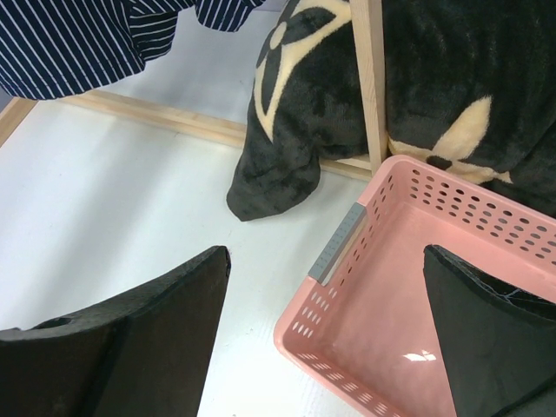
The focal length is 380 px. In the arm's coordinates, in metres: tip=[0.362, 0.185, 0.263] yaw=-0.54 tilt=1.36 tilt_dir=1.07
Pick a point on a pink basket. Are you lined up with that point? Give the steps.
Pink basket: pixel (354, 334)
Where the gripper would land, going straight down: (369, 339)
Offset right in the image: about -0.015 m
Offset up in the image: about 0.005 m
Image right, in the arm's axes = (cos(yaw), sin(yaw)) = (cos(-0.54), sin(-0.54)) = (0.858, -0.514)
Image up, in the arm's axes = (-sin(yaw), cos(yaw)) = (0.514, 0.858)
Move = offset right * image right + offset up * image up = -0.015 * (0.858, -0.514) + 0.005 * (0.514, 0.858) = (-0.010, 0.012) m
Goal = tip + move = (0.362, 0.185) + (-0.010, 0.012) = (0.352, 0.197) m
Length of the move = sqrt((-0.010)^2 + 0.012^2) = 0.016 m
Lined up (within 0.02 m)? 0.016 < 0.02, so yes
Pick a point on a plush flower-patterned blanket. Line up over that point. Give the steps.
Plush flower-patterned blanket: pixel (543, 89)
Where the gripper would land, going straight down: (369, 339)
Offset right in the image: about 0.142 m
Offset up in the image: about 0.142 m
Image right, in the arm's axes = (cos(yaw), sin(yaw)) = (cos(-0.54), sin(-0.54)) = (0.858, -0.514)
Image up, in the arm's axes = (-sin(yaw), cos(yaw)) = (0.514, 0.858)
Move = offset right * image right + offset up * image up = 0.142 * (0.858, -0.514) + 0.142 * (0.514, 0.858) = (0.195, 0.049) m
Goal = tip + move = (0.362, 0.185) + (0.195, 0.049) = (0.557, 0.234) m
Length of the move = sqrt(0.195^2 + 0.049^2) = 0.201 m
Lined up to begin with (within 0.02 m)? 0.201 >= 0.02, so no
